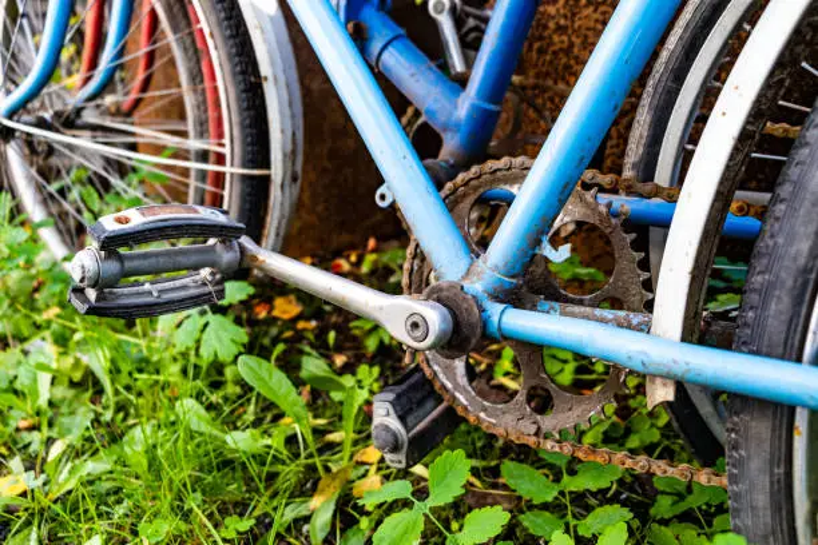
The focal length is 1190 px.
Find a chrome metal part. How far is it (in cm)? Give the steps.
Pixel: (357, 298)
Opposite edges: (239, 245), (451, 335)
Apparent size = √((451 - 239)² + (335 - 245)²) = 230 px
Actual size ≈ 14.2 cm
Depth = focal length × actual size / apparent size = 1190 × 14.2 / 230 = 73.5 cm
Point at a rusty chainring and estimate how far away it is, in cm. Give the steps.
Pixel: (528, 355)
Opposite edges: (477, 166), (590, 460)
Apparent size = √((590 - 477)² + (460 - 166)²) = 315 px
Actual size ≈ 20.0 cm
Depth = focal length × actual size / apparent size = 1190 × 20.0 / 315 = 75.6 cm
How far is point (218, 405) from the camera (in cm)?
95.4
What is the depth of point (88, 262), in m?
0.740
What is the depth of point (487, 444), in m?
0.878
